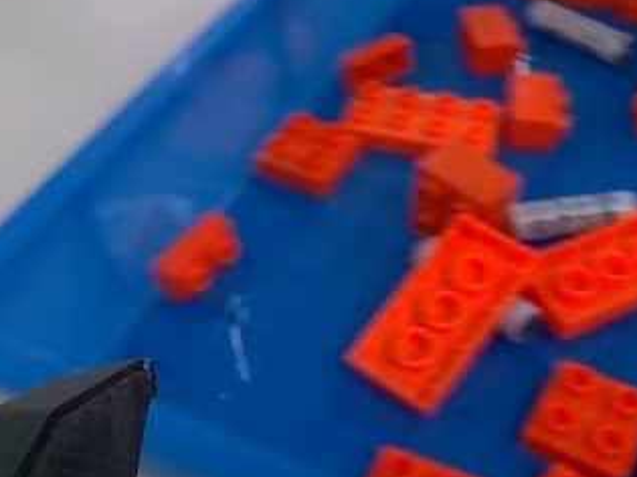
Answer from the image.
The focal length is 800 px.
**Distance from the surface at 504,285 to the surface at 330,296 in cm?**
5.9

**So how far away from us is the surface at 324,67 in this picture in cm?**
33.9

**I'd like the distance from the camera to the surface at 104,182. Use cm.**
23.9

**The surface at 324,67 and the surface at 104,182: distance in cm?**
13.2

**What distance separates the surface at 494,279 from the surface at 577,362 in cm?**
3.8

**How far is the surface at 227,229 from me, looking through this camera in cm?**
27.3

